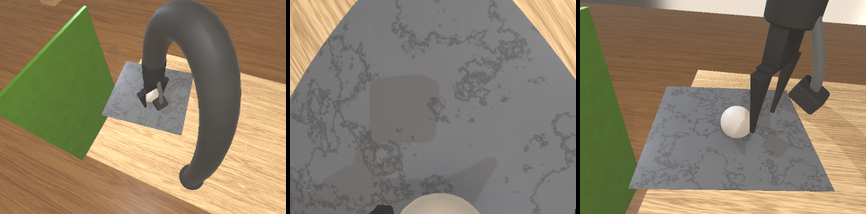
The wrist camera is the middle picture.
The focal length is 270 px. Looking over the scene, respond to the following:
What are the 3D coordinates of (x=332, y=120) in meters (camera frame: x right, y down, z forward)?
(-0.089, 0.008, 0.230)

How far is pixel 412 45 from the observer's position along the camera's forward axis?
0.197 m

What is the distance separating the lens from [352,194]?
0.243m

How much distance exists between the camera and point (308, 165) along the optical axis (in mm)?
251

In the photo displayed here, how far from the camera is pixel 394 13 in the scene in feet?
0.641

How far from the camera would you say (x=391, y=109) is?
21.2cm

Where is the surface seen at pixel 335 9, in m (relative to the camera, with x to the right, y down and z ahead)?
(-0.083, -0.082, 0.208)

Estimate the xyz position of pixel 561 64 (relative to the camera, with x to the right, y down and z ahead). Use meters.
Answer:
(0.086, -0.032, 0.170)

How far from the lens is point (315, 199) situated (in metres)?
0.259

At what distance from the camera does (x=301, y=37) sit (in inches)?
8.76

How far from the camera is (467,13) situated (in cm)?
18.2

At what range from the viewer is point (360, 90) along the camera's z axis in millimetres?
216
